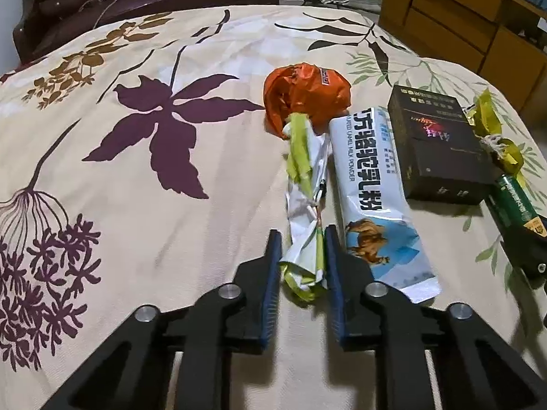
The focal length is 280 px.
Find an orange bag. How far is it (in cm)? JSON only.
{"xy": [319, 92], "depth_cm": 15.6}
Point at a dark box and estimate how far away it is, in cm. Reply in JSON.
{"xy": [445, 164], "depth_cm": 14.0}
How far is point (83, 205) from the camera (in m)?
0.123
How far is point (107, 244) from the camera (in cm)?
11.2
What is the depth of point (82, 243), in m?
0.109
